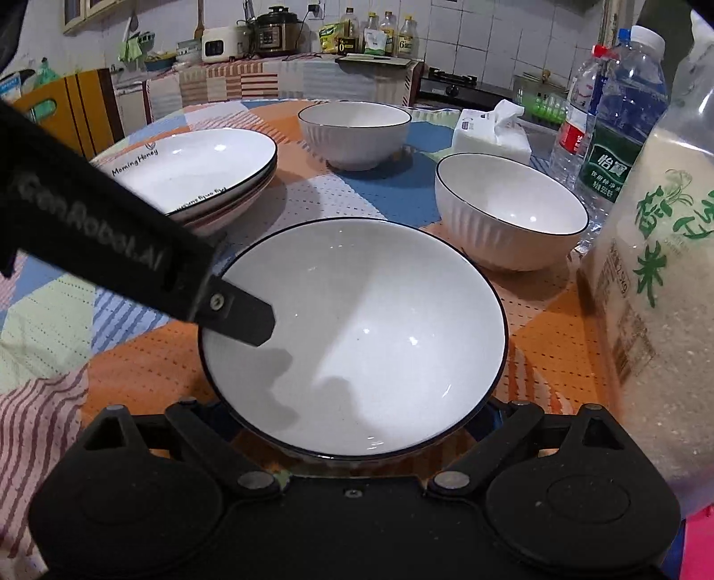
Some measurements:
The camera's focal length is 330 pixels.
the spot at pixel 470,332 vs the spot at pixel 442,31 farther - The spot at pixel 442,31
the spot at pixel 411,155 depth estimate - 15 inches
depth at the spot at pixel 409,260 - 6 inches
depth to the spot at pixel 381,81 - 43 inches
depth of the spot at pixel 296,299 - 6 inches
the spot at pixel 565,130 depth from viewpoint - 12 inches
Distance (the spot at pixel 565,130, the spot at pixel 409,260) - 13 inches
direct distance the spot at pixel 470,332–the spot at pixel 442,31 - 69 inches
